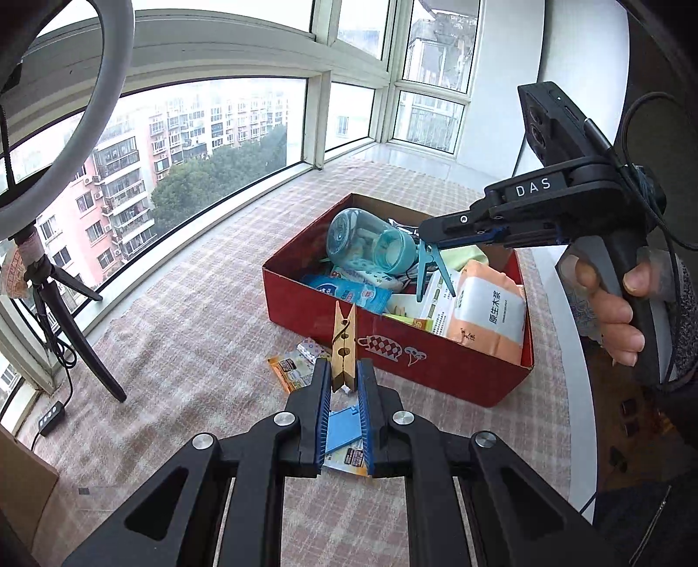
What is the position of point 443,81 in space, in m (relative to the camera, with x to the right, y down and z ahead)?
(0.517, -1.119, 0.994)

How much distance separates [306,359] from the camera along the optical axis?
0.300m

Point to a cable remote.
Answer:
(50,416)

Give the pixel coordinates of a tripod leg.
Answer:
(91, 361)

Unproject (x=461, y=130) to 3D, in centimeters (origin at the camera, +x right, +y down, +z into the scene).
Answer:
(61.2, -86.9, 111.0)

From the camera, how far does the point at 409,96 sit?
111.9cm

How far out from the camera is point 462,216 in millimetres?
152

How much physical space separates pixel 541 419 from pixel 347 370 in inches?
12.51

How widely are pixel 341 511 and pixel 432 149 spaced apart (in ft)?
5.083

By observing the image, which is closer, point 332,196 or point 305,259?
point 305,259

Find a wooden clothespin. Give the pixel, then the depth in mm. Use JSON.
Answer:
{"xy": [343, 344], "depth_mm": 126}

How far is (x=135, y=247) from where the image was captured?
36.3cm

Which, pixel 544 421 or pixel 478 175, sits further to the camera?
pixel 478 175

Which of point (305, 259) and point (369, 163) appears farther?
point (369, 163)

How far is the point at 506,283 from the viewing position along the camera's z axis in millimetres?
260

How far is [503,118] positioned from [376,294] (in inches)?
52.44

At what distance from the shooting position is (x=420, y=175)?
0.883 metres

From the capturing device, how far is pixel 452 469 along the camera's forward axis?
0.061 metres

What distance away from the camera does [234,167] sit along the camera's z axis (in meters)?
0.533

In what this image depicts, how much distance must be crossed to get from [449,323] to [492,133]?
1.330 meters

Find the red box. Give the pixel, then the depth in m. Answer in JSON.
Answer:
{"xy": [436, 366], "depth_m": 0.257}

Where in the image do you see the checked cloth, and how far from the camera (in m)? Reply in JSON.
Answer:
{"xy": [175, 349], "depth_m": 0.285}
